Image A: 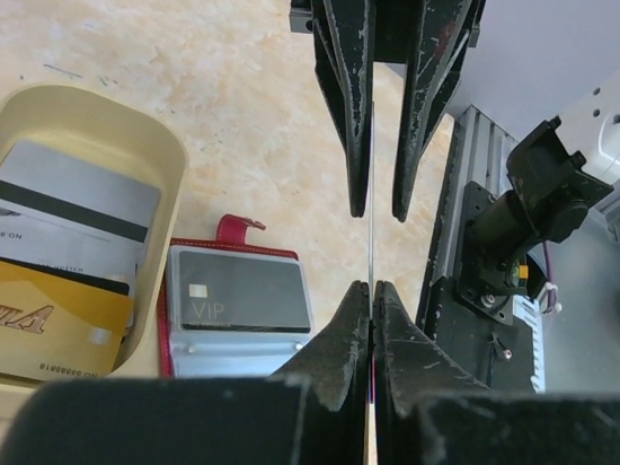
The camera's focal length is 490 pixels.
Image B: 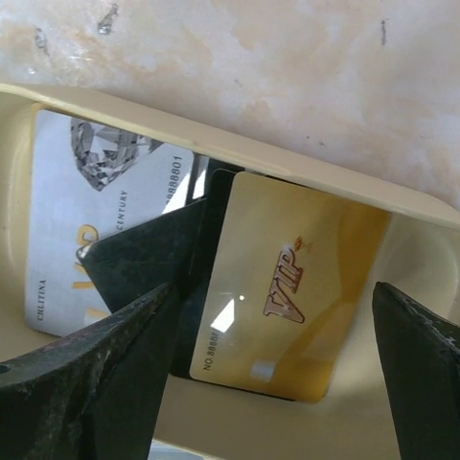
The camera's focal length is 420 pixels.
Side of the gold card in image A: left.
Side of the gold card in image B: right.
